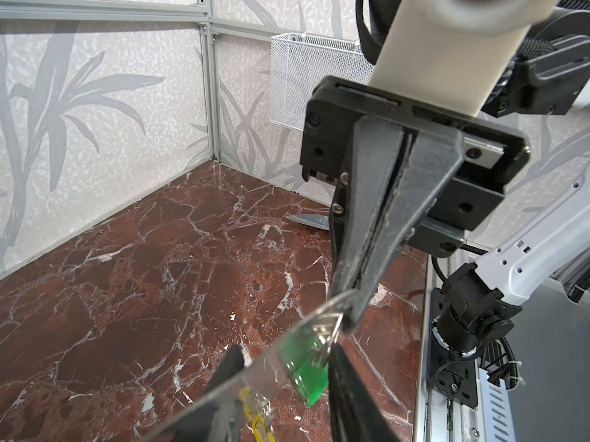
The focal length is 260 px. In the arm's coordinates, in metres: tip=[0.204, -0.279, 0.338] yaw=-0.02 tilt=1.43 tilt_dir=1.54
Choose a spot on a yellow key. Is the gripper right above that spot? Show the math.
Yellow key: at (258, 414)
Where the gripper would land: (284, 360)
Offset right in the picture ≈ -0.008 m
Offset up in the picture ≈ -0.015 m
Picture right, in the arm's axes = (cos(yaw), sin(yaw)) = (cos(-0.02), sin(-0.02)) = (1.000, -0.020)
Picture up, in the arm's axes = (-sin(yaw), cos(yaw)) = (0.020, 1.000)
Move = offset right * picture right + offset up * picture up = -0.008 * (1.000, -0.020) + (-0.015) * (0.020, 1.000) = (-0.008, -0.015) m
New position = tip + move = (0.204, -0.279) + (-0.008, -0.015) = (0.196, -0.294) m
Distance to move = sqrt((-0.008)^2 + (-0.015)^2) = 0.017 m
Lined up (within 0.02 m)? 0.017 < 0.02, so yes
